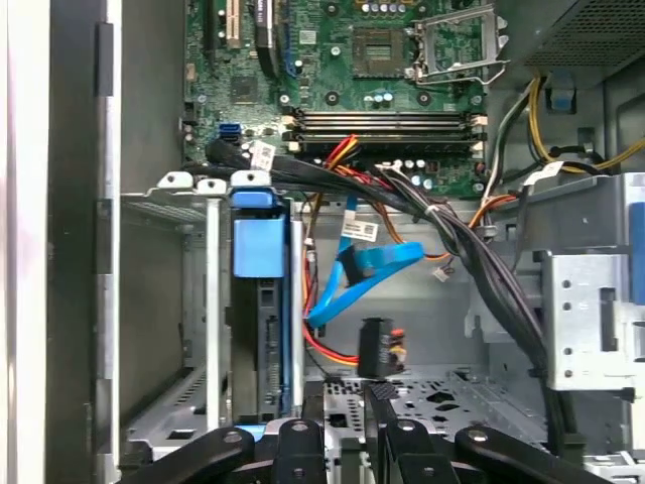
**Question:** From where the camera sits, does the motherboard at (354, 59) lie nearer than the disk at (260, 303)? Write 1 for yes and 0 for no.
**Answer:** 0

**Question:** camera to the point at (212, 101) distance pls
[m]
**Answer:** The point at (212, 101) sits about 0.320 meters away.

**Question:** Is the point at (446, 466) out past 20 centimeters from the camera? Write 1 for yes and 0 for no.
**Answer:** 0

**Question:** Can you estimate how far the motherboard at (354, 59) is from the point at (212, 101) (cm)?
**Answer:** About 11.9 centimeters apart.

